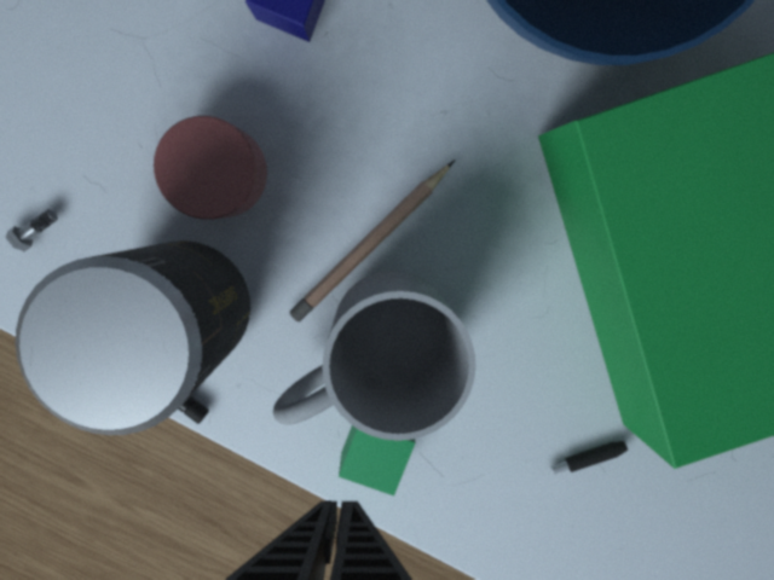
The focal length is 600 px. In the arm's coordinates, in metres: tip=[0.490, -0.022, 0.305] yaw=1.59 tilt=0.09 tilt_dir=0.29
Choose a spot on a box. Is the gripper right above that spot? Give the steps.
Box: at (679, 255)
Where the gripper would land: (357, 329)
Offset right in the image ≈ 0.154 m
Offset up in the image ≈ 0.049 m
Image right, in the arm's axes = (cos(yaw), sin(yaw)) = (cos(1.59), sin(1.59)) = (-0.019, 1.000)
Image up, in the arm's axes = (-sin(yaw), cos(yaw)) = (-1.000, -0.019)
Move = offset right × image right + offset up × image up = 0.154 × (-0.019, 1.000) + 0.049 × (-1.000, -0.019) = (-0.052, 0.153) m
Goal = tip + move = (0.490, -0.022) + (-0.052, 0.153) = (0.438, 0.131) m
Length of the move = √((-0.052)² + 0.153²) = 0.162 m
Lined up (within 0.02 m)? 0.162 ≥ 0.02, so no
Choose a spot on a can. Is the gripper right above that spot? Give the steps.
Can: at (130, 334)
Where the gripper would land: (357, 329)
Offset right in the image ≈ -0.088 m
Offset up in the image ≈ 0.021 m
Image right, in the arm's axes = (cos(yaw), sin(yaw)) = (cos(1.59), sin(1.59)) = (-0.019, 1.000)
Image up, in the arm's axes = (-sin(yaw), cos(yaw)) = (-1.000, -0.019)
Move = offset right × image right + offset up × image up = -0.088 × (-0.019, 1.000) + 0.021 × (-1.000, -0.019) = (-0.019, -0.088) m
Goal = tip + move = (0.490, -0.022) + (-0.019, -0.088) = (0.471, -0.110) m
Length of the move = √((-0.019)² + (-0.088)²) = 0.090 m
Lined up (within 0.02 m)? 0.090 ≥ 0.02, so no
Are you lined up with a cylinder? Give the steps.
Cylinder: at (209, 168)
Where the gripper would land: (357, 329)
Offset right in the image ≈ -0.074 m
Offset up in the image ≈ 0.089 m
Image right, in the arm's axes = (cos(yaw), sin(yaw)) = (cos(1.59), sin(1.59)) = (-0.019, 1.000)
Image up, in the arm's axes = (-sin(yaw), cos(yaw)) = (-1.000, -0.019)
Move = offset right × image right + offset up × image up = -0.074 × (-0.019, 1.000) + 0.089 × (-1.000, -0.019) = (-0.088, -0.076) m
Goal = tip + move = (0.490, -0.022) + (-0.088, -0.076) = (0.402, -0.098) m
Length of the move = √((-0.088)² + (-0.076)²) = 0.116 m
Lined up (within 0.02 m)? 0.116 ≥ 0.02, so no
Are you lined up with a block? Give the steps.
Block: at (374, 460)
Where the gripper would land: (357, 329)
Offset right in the image ≈ 0.010 m
Offset up in the image ≈ -0.067 m
Image right, in the arm's axes = (cos(yaw), sin(yaw)) = (cos(1.59), sin(1.59)) = (-0.019, 1.000)
Image up, in the arm's axes = (-sin(yaw), cos(yaw)) = (-1.000, -0.019)
Move = offset right × image right + offset up × image up = 0.010 × (-0.019, 1.000) + (-0.067) × (-1.000, -0.019) = (0.067, 0.011) m
Goal = tip + move = (0.490, -0.022) + (0.067, 0.011) = (0.557, -0.011) m
Length of the move = √(0.067² + 0.011²) = 0.068 m
Lined up (within 0.02 m)? 0.068 ≥ 0.02, so no
